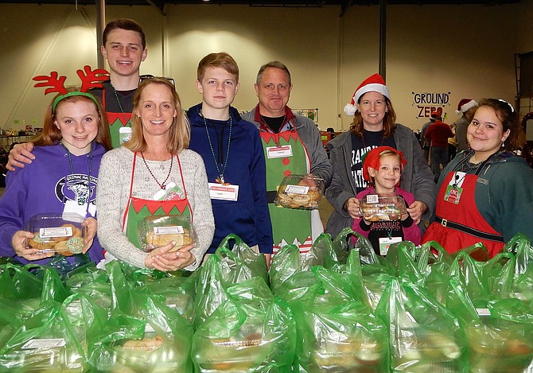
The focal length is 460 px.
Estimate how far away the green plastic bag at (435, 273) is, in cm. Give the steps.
Endpoints: (430, 241), (444, 305)
Actual size ≈ 20.9 cm
Apparent size = sqrt((444 - 430)^2 + (305 - 241)^2) = 66 px
Distance from the camera = focal length * actual size / apparent size = 460 * 20.9 / 66 = 145.7 cm
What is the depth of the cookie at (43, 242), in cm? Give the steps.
Endpoints: (28, 240), (54, 246)
Actual size ≈ 9.6 cm
Apparent size = sqrt((54 - 28)^2 + (246 - 240)^2) = 27 px
Distance from the camera = focal length * actual size / apparent size = 460 * 9.6 / 27 = 163.6 cm
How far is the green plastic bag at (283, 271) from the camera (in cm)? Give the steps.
Endpoints: (294, 245), (273, 293)
Actual size ≈ 18.6 cm
Apparent size = sqrt((294 - 273)^2 + (293 - 245)^2) = 52 px
Distance from the camera = focal length * actual size / apparent size = 460 * 18.6 / 52 = 164.5 cm
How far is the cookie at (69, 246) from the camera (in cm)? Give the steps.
Endpoints: (54, 249), (84, 244)
Actual size ≈ 11.1 cm
Apparent size = sqrt((84 - 54)^2 + (249 - 244)^2) = 30 px
Distance from the camera = focal length * actual size / apparent size = 460 * 11.1 / 30 = 170.2 cm
